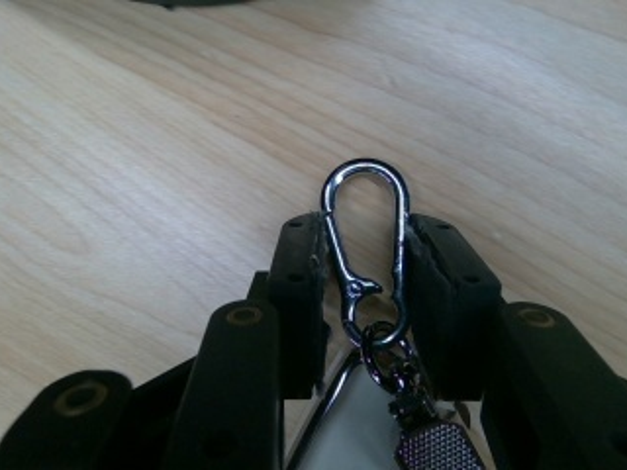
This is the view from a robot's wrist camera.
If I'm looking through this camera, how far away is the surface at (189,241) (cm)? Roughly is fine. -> Looks like 11 centimetres.
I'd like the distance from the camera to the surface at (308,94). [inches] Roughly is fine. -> About 4 inches.
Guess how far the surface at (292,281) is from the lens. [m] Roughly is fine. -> 0.07 metres, roughly.
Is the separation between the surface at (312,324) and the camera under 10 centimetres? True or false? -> true
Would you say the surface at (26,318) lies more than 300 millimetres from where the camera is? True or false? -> false
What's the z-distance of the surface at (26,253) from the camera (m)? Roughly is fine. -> Approximately 0.12 metres.
